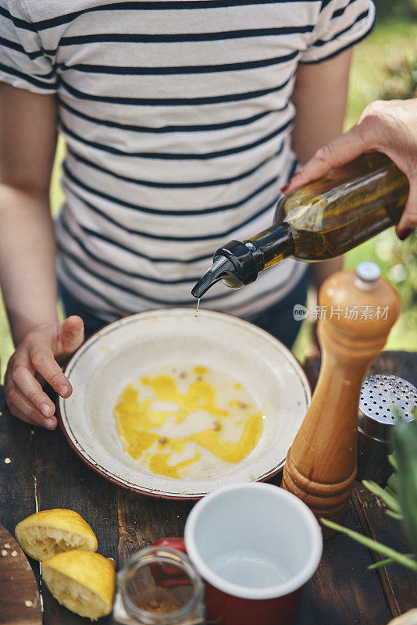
How far from the olive oil bottle at <318, 221> is the spot at <48, 55>? Tell me briefly.
0.292m
If I drew a straight line from the spot at <312, 11> to the wooden pepper grinder at <340, 388>, how long would it be? Tell me briefly.
Close to 0.404m.
Can you tell how far the wooden pepper grinder at <340, 388> is from the camera? Tell me briefly.
About 0.622m.
